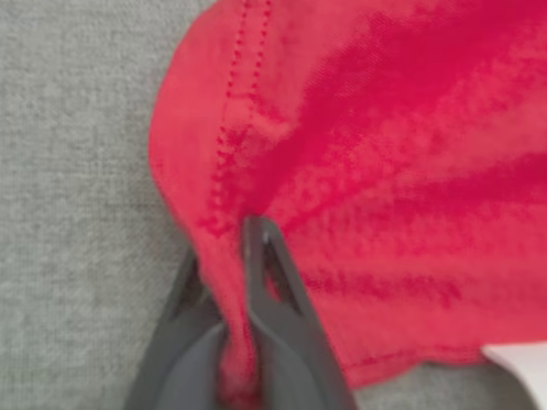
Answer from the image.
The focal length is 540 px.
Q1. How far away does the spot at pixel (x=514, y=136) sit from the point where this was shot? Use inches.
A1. ~4.6 inches

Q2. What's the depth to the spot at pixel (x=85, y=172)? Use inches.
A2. ~3.9 inches

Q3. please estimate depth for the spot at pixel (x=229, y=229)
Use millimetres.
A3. ~93 millimetres

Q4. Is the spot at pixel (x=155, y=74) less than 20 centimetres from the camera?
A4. Yes

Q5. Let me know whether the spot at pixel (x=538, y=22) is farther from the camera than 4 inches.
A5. Yes

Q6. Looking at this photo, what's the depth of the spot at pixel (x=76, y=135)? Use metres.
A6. ~0.104 metres

